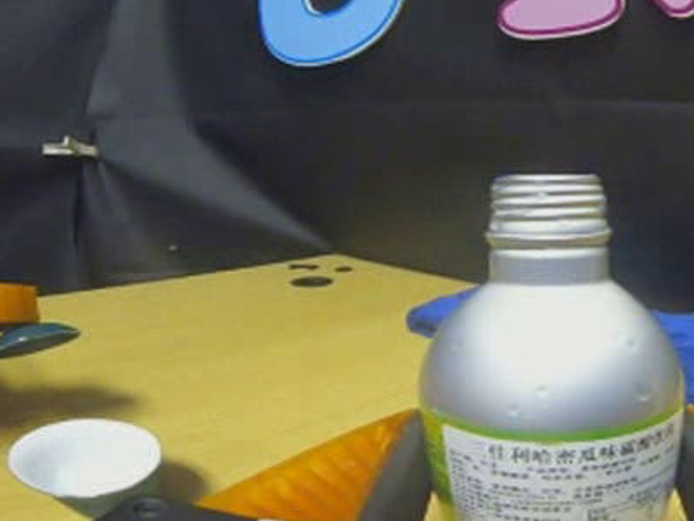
At what distance from the camera does pixel (359, 277) appear? A rough figure will do.
=> 69cm.
I want to know how far pixel (151, 115) is from the camera. A rough figure will do.
=> 91cm.
Between pixel (151, 115) and pixel (362, 397), what's the distance? A rough figure will do.
=> 75cm.
need distance pixel (547, 25) to pixel (246, 2)
A rough figure will do.
=> 49cm.
